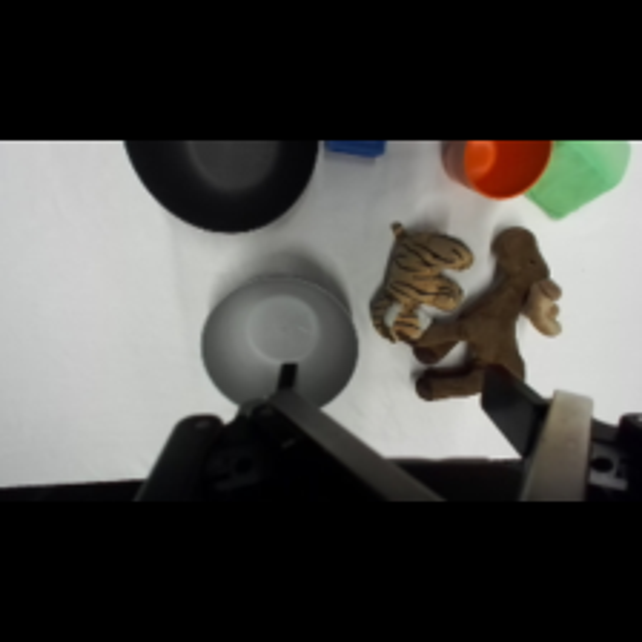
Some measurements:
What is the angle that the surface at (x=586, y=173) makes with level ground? Approximately 37 deg.
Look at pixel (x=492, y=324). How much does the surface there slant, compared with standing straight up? Approximately 69 deg.
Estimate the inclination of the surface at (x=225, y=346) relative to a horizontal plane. Approximately 54 deg.
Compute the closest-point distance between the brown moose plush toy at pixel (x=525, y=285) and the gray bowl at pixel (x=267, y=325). Approximately 75 mm.
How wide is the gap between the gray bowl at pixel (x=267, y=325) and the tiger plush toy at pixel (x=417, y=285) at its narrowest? Approximately 23 mm.
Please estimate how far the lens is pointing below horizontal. Approximately 70 deg.
